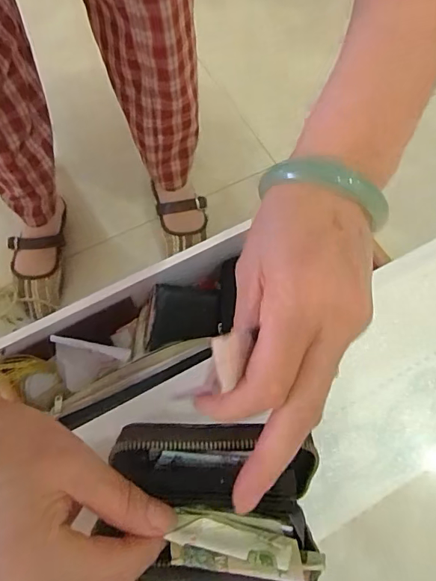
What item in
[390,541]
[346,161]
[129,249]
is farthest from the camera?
[129,249]

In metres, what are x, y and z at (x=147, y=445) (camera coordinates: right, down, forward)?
(-0.039, 0.085, 0.255)

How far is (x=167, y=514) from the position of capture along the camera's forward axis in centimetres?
23.6

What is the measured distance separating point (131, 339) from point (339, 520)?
362 mm

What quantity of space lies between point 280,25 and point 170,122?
2.057ft

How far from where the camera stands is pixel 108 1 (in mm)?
528

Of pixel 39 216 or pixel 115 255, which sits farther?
pixel 115 255

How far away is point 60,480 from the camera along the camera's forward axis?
205 millimetres

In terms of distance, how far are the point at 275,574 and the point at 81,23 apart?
4.015 feet

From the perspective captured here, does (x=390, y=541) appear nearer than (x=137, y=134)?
Yes

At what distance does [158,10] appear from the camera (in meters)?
0.51

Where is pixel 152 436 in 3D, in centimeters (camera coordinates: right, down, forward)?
(-3.6, 7.9, 25.2)

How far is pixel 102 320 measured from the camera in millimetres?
574

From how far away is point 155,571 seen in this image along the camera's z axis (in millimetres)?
227

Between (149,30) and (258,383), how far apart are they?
1.649 ft

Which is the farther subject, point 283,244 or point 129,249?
point 129,249

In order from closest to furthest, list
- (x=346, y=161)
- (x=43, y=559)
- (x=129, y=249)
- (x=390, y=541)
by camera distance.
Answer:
(x=43, y=559) → (x=346, y=161) → (x=390, y=541) → (x=129, y=249)

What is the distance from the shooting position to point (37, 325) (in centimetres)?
51.5

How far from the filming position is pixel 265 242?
8.31 inches

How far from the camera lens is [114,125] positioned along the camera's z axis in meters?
1.17

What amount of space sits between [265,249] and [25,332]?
38.4 centimetres

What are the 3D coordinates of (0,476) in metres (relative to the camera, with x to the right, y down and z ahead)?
(-0.091, 0.078, 0.194)

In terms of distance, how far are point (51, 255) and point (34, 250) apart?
0.109 feet
